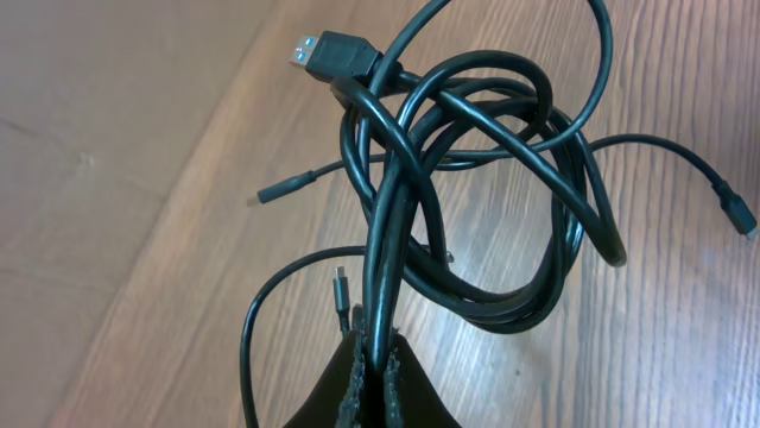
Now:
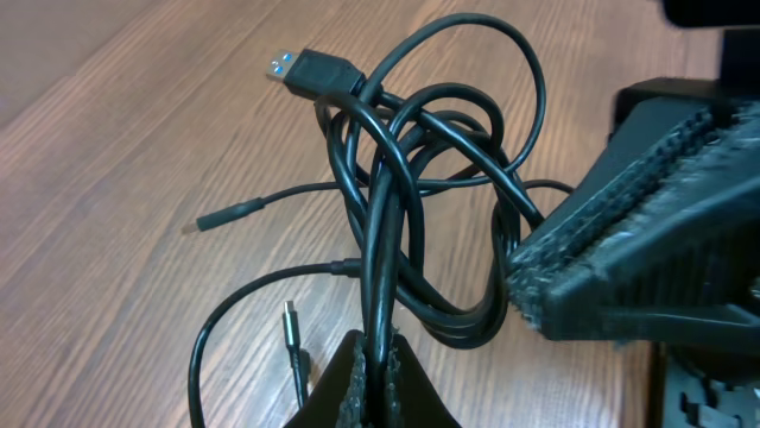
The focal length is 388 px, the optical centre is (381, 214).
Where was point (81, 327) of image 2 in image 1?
[294, 258]
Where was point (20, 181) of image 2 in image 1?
[227, 162]
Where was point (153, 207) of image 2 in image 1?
[321, 159]
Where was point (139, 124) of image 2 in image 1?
[294, 97]
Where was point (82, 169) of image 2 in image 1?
[263, 143]
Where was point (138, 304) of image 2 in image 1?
[329, 235]
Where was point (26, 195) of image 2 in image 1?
[233, 171]
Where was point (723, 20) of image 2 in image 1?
moved
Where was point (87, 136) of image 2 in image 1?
[260, 117]
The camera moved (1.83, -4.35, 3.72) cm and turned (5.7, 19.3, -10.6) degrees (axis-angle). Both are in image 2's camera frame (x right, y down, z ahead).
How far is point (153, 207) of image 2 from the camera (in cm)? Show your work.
Same point in image 1: (321, 159)
Lens distortion: small
With the camera's turn undone = (321, 159) rotated by (-5.7, -19.3, 10.6) degrees = (186, 170)
Shift in y = 170 − 207 = -37 px
Pixels from centre = 170 − 214 = -44 px
Depth = (focal length × move down − pixels from centre × move ahead) / shift = (388 × (-4.35) − (-44) × 3.72) / (-37) = (-1687.8 − (-163.68)) / (-37) = -1524.12 / (-37) = 41.2 cm
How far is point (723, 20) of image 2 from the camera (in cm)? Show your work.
Same point in image 1: it moved, so can't triangulate
Estimated depth ≈ 10.9 cm
